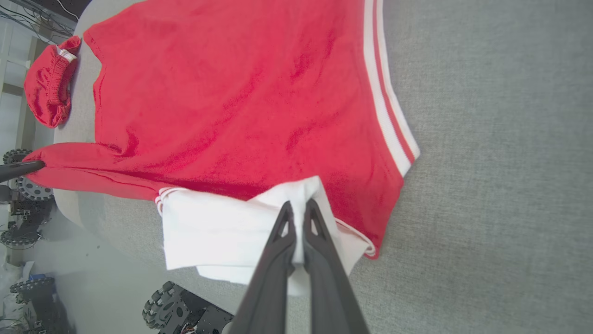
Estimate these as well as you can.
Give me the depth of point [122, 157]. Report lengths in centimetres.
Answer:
Around 25 centimetres.
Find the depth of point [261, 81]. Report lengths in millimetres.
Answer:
Around 186 millimetres.
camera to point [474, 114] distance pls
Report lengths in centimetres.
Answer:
Around 13 centimetres.
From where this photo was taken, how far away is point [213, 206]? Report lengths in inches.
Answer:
Around 5 inches.
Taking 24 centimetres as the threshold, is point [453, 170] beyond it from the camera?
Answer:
No.
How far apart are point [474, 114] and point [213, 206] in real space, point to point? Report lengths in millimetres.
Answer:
Around 154 millimetres.
